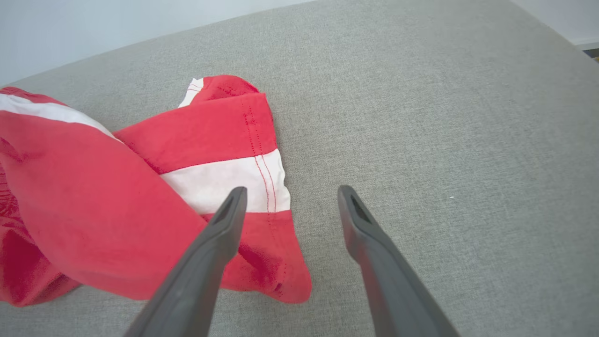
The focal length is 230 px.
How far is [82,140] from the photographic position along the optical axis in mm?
161

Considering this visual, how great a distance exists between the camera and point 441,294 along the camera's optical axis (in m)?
0.140

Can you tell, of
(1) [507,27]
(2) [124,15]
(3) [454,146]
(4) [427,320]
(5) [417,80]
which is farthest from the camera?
(2) [124,15]

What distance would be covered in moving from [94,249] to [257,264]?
10.9cm

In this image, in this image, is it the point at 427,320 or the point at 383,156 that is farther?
the point at 383,156

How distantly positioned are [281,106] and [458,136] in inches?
6.00

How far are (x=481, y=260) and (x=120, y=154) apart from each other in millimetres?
252

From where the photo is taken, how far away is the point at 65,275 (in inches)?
6.57

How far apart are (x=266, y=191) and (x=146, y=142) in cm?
10.7

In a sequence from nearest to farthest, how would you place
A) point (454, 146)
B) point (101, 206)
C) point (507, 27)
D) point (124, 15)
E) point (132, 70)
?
point (101, 206), point (454, 146), point (507, 27), point (132, 70), point (124, 15)

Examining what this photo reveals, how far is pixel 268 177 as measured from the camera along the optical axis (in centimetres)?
16.9

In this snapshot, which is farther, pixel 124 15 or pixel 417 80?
pixel 124 15

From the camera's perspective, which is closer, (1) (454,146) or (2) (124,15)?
(1) (454,146)

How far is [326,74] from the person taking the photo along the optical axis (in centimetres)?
23.1

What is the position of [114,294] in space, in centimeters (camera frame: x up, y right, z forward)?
(-7.9, -13.7, 16.5)

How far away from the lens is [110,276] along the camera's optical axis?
148 mm

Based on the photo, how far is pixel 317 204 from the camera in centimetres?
17.1

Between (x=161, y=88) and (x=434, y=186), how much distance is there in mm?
292

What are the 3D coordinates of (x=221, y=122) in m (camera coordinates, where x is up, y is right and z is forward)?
(0.049, -0.059, 0.174)

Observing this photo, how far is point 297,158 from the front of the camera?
18.8 cm

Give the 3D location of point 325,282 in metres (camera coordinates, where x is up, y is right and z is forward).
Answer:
(-0.063, 0.017, 0.150)

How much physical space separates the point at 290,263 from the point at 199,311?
8.1 cm

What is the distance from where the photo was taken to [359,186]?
17.3cm
